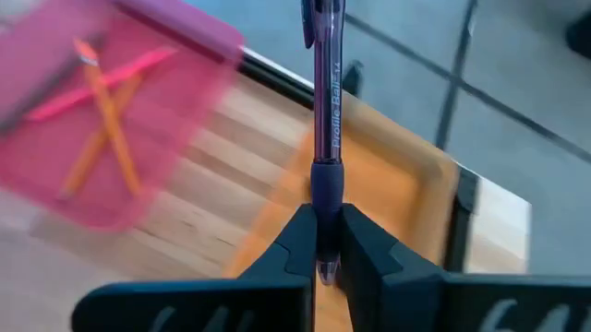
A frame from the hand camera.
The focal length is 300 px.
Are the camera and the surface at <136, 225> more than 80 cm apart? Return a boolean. False
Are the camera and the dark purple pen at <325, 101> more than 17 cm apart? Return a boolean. False
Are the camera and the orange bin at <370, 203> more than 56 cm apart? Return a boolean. False
